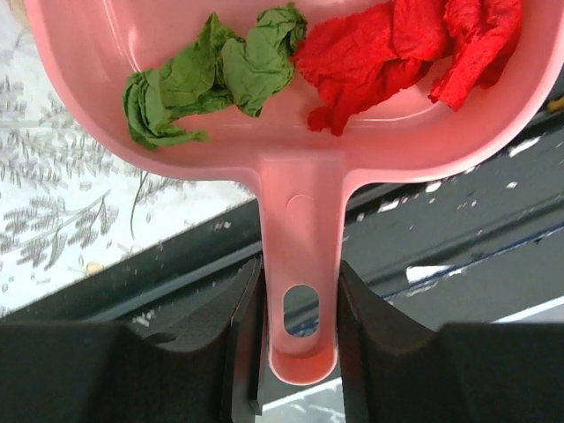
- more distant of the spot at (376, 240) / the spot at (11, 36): the spot at (376, 240)
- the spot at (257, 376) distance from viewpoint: 4.0 in
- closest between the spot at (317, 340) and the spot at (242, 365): the spot at (242, 365)
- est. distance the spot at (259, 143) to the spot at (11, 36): 4.7 in
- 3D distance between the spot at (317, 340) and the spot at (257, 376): 1.5 in
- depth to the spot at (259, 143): 5.0 in
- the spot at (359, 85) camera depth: 4.5 in
